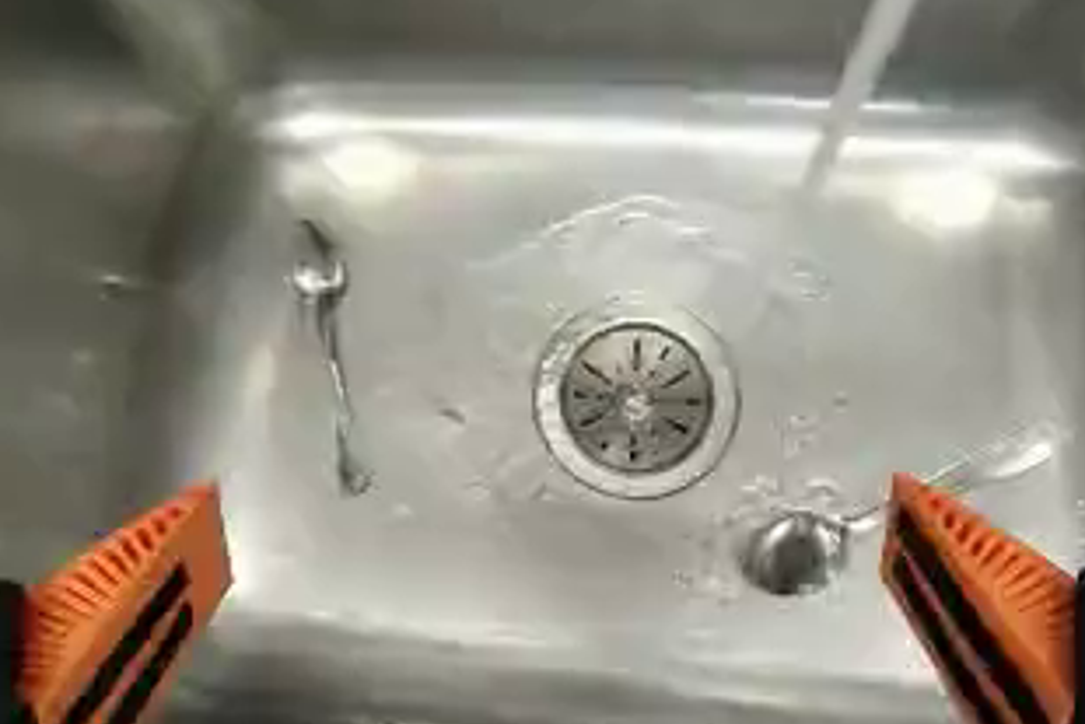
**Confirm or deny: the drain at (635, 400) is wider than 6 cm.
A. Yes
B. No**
A.

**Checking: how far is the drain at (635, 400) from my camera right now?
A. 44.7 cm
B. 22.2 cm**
A.

